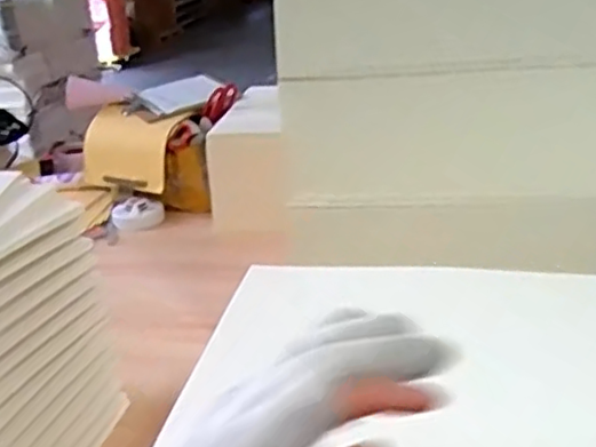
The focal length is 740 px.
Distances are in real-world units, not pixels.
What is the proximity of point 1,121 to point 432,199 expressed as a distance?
118.5 centimetres

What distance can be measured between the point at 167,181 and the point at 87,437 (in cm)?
62.6

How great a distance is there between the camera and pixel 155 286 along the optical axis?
44.63 inches

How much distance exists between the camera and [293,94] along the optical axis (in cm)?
65.5

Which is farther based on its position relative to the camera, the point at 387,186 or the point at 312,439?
the point at 387,186

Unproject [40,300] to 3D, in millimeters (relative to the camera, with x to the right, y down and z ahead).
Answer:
(-232, 69, 656)

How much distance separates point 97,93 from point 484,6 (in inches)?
34.97

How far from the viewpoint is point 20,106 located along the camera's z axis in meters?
2.704

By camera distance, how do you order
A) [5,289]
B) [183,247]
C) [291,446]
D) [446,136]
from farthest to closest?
1. [183,247]
2. [446,136]
3. [5,289]
4. [291,446]

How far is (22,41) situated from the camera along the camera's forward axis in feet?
8.753

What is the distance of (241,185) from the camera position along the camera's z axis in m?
1.207

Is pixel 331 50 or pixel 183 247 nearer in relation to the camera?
pixel 331 50

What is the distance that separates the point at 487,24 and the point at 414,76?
72 mm

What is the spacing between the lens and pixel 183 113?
129.9 centimetres

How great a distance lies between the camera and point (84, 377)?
728 millimetres

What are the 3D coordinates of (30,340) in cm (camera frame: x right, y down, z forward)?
(-23.7, 10.3, 64.3)

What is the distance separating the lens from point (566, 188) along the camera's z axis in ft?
2.239

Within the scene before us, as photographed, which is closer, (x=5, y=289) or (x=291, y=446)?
(x=291, y=446)

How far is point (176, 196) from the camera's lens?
130.2 centimetres

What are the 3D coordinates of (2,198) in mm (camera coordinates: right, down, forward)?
(-280, -24, 682)

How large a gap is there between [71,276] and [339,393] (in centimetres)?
47.7

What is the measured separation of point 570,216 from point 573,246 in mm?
29

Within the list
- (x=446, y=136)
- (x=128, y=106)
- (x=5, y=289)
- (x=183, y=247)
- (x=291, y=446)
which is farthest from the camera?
(x=128, y=106)
